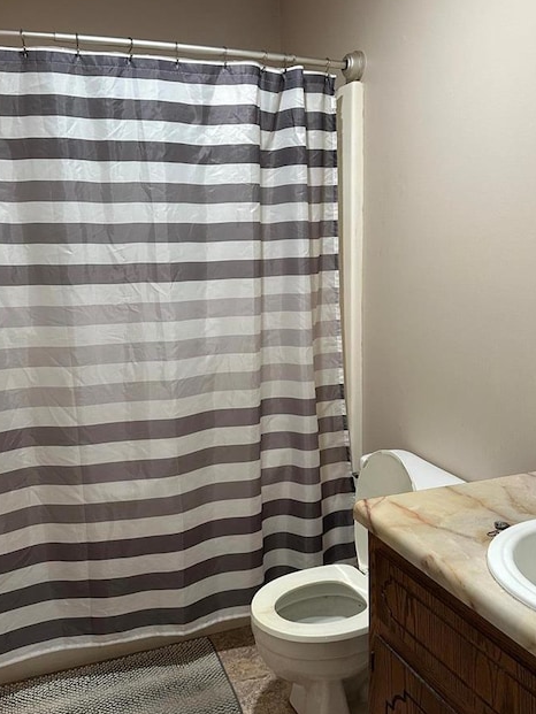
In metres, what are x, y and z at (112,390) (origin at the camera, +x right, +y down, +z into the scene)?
(-0.51, 0.11, 2.24)

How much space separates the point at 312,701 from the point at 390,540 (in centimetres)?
91

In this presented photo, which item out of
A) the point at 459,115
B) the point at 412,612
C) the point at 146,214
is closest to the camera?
the point at 412,612

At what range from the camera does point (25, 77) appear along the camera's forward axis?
201 centimetres

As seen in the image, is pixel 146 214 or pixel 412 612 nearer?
pixel 412 612

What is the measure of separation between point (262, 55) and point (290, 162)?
0.37 meters

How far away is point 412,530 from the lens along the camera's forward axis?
4.45 ft

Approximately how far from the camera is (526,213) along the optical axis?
1.64 meters

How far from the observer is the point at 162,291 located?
7.34 ft

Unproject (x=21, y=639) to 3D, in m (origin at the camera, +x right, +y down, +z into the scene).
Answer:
(-0.81, 0.93, 2.27)

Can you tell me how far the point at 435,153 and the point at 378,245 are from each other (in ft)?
1.37

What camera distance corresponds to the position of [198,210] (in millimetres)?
2240

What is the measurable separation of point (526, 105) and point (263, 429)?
1.37 metres

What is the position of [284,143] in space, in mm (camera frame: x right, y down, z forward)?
(58, -740, 2308)

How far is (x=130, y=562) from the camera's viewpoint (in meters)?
2.35

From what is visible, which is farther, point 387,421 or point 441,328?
point 387,421

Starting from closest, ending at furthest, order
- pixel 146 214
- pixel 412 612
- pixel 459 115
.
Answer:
1. pixel 412 612
2. pixel 459 115
3. pixel 146 214

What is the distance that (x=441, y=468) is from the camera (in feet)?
6.68

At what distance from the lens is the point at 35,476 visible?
2.21 meters

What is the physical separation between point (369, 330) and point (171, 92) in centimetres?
105

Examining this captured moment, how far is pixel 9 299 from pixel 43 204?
31 centimetres

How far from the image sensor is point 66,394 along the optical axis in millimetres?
2195

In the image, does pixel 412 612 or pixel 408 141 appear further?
pixel 408 141
